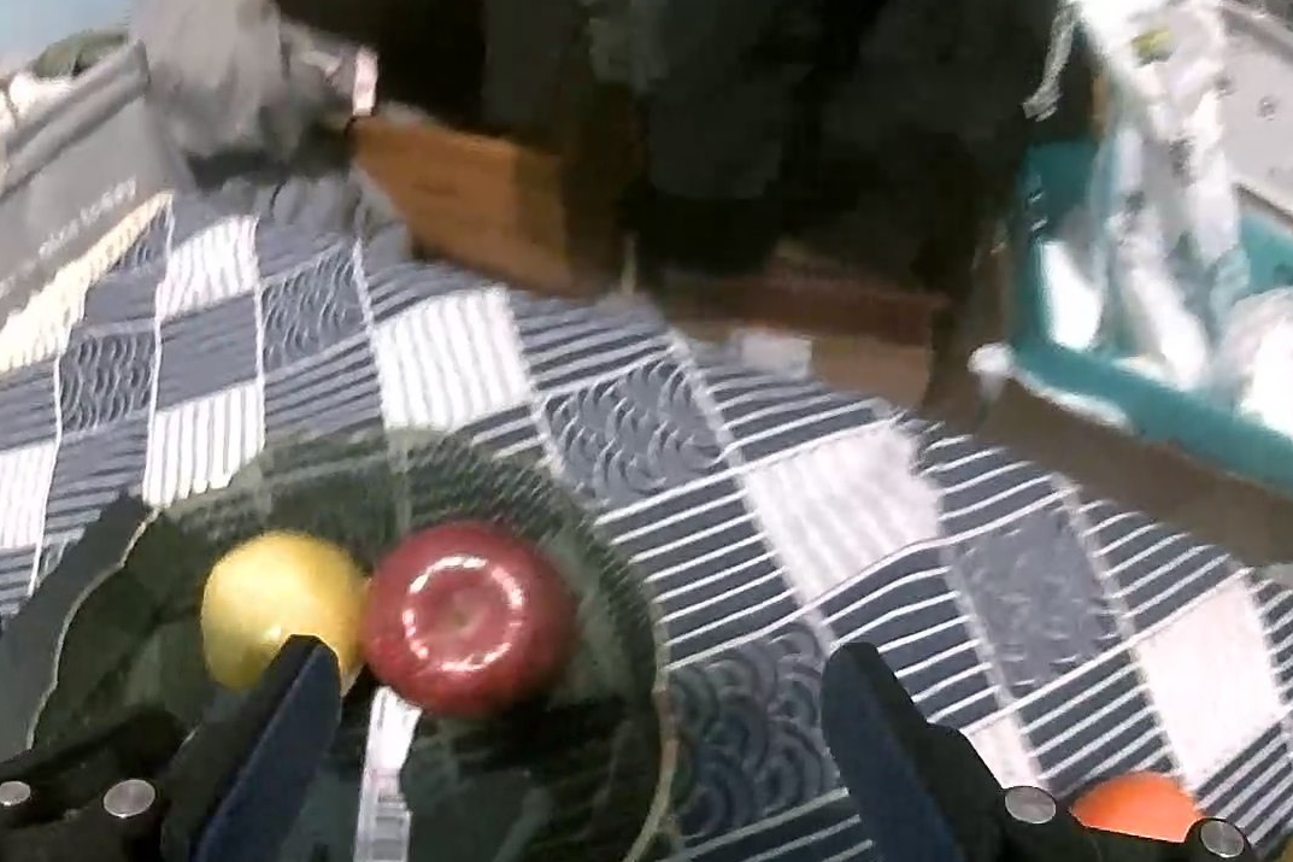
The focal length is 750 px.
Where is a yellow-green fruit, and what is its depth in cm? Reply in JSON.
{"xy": [278, 608], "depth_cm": 24.4}
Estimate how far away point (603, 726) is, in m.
0.26
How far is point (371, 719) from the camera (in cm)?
27.1
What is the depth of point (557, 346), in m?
0.36
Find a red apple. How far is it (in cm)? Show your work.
Location: (471, 620)
Endpoints: (378, 564), (557, 678)
Span in pixels = √((557 - 378)² + (678 - 564)²) = 212 px
True span ≈ 7.2 cm
Distance from the camera = focal length × true span / span in pixels = 750 × 7.2 / 212 = 25.5 cm
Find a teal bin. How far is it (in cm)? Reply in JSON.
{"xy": [1200, 403], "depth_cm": 34.1}
